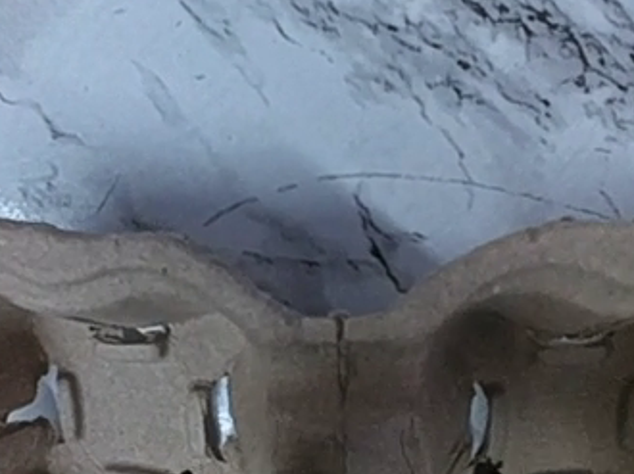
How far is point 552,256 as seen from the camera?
96 millimetres

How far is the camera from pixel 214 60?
0.514 ft

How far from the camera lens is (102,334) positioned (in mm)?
162

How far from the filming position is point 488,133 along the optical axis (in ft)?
0.501

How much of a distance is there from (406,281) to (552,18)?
0.074 m

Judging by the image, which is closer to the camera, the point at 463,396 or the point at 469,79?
the point at 463,396

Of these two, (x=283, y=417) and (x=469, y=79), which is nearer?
(x=283, y=417)

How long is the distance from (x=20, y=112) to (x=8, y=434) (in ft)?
0.278

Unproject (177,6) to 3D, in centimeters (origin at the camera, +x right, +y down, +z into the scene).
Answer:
(-3.5, -5.7, 15.6)

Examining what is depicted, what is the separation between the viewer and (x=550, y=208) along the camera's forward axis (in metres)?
0.153

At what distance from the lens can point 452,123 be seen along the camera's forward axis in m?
0.153

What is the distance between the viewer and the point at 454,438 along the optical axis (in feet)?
0.356

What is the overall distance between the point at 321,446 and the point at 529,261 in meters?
0.042

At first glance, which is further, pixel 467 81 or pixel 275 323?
pixel 467 81

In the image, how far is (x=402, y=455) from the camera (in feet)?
0.327

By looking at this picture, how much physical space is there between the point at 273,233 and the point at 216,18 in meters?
0.055

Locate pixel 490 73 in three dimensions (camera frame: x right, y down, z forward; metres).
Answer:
(0.042, -0.039, 0.152)

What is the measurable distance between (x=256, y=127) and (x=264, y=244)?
28mm

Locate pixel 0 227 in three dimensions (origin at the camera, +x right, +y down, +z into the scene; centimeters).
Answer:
(-6.2, -0.1, 12.0)

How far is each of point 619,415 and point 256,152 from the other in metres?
0.111

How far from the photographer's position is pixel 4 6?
160 mm
